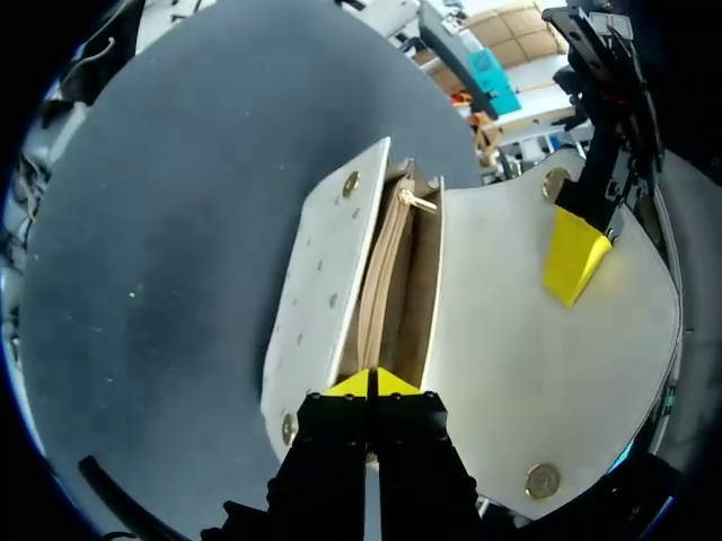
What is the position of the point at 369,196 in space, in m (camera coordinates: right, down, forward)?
(-0.002, -0.042, 0.115)

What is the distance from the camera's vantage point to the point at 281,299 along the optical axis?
18.5 cm

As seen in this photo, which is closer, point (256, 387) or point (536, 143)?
point (256, 387)

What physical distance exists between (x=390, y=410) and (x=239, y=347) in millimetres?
149

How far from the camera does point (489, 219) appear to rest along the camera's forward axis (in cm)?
13.6

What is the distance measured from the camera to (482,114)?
2389 mm

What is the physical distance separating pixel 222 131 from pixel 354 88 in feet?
0.701

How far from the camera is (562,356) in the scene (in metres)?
0.086

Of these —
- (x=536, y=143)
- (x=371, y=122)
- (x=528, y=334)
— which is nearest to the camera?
(x=528, y=334)

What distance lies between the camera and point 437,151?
40.5cm

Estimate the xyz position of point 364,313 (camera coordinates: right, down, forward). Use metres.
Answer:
(-0.004, 0.015, 0.106)

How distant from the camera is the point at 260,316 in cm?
18.4

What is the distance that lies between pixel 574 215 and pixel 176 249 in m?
0.242

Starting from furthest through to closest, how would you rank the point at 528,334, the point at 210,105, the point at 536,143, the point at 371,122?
the point at 536,143 > the point at 371,122 > the point at 210,105 > the point at 528,334

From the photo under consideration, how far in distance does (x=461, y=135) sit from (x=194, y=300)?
2.169ft

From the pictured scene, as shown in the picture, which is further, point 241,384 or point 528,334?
point 241,384

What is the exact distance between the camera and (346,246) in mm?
118

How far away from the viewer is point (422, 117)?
15.06 inches

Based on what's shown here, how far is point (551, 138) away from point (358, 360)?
3810 mm

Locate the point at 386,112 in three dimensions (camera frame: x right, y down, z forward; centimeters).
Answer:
(2.0, -26.6, 30.9)

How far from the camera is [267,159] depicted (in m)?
0.189

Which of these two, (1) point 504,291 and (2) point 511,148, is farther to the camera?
(2) point 511,148

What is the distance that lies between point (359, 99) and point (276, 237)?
0.242 meters
